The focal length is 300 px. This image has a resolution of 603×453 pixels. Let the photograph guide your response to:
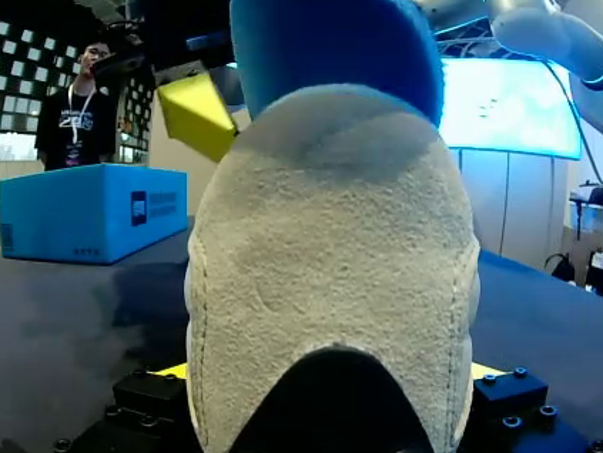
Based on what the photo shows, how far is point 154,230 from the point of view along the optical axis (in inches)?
20.44

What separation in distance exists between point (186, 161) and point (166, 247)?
7.291 feet

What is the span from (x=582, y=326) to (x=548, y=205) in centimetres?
254.7

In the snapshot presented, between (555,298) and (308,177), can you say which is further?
(555,298)

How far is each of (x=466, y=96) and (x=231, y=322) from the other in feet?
6.920

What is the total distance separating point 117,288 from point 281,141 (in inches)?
11.92

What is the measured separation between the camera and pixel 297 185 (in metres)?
0.069

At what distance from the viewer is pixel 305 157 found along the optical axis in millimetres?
69

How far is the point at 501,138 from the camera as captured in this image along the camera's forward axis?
1.533 meters

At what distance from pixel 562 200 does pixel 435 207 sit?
10.009 ft

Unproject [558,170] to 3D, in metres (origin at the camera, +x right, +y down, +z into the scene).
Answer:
(2.298, -0.559, 1.967)

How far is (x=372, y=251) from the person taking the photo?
0.064 m

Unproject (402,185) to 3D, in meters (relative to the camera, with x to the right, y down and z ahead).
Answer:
(0.023, -0.010, 0.066)

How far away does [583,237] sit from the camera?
1782mm

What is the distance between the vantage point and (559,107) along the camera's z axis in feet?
4.116

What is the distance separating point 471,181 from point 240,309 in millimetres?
2482

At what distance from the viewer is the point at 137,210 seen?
1.477 ft

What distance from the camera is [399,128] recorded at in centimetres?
6.8

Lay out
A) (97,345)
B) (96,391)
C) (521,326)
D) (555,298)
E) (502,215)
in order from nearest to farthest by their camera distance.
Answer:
(96,391)
(97,345)
(521,326)
(555,298)
(502,215)

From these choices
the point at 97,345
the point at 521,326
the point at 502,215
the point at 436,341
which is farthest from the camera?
the point at 502,215

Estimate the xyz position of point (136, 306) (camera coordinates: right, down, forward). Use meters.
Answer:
(-0.154, 0.071, 0.241)

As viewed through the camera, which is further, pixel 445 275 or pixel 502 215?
pixel 502 215

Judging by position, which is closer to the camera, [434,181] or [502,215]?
[434,181]
